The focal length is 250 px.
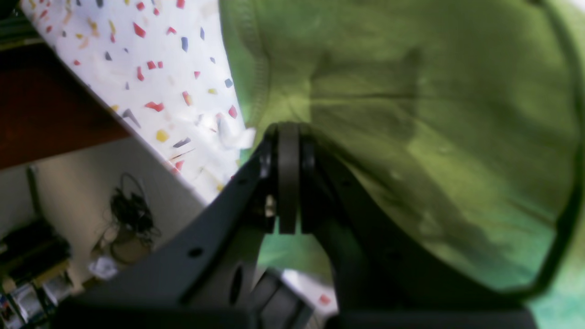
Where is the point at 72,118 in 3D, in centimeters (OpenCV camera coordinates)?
(-57.8, -12.2, 65.1)

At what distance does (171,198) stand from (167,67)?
152.2 centimetres

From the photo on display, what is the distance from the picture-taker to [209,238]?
6.2cm

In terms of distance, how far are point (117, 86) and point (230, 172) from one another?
137 millimetres

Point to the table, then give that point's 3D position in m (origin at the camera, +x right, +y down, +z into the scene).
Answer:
(151, 92), at (-0.122, -0.063, 0.215)

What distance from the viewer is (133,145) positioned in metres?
1.549

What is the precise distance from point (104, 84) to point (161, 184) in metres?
1.479

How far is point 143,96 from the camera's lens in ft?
0.719

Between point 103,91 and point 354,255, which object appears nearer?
point 354,255

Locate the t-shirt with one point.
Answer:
[411, 114]

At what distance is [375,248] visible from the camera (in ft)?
0.193

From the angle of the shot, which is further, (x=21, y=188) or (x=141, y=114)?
(x=21, y=188)

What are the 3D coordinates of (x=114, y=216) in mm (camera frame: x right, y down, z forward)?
(-1434, 416, 2010)

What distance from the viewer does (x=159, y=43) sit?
0.195 meters

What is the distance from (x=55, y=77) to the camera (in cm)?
63.4

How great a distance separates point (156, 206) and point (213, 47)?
69.33 inches

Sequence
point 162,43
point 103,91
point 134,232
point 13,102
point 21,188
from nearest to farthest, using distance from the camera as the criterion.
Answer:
1. point 162,43
2. point 103,91
3. point 13,102
4. point 134,232
5. point 21,188

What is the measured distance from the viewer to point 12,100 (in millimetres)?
564

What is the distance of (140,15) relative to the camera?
0.196 m
